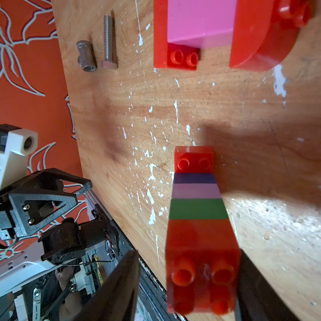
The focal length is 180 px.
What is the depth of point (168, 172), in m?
0.222
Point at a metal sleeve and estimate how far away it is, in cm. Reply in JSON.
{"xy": [86, 55], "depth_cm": 34.2}
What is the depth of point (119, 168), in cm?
35.8
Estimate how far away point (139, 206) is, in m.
0.317
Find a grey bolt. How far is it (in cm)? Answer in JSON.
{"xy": [109, 41], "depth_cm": 26.5}
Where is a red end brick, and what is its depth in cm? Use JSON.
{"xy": [199, 267], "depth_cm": 7.7}
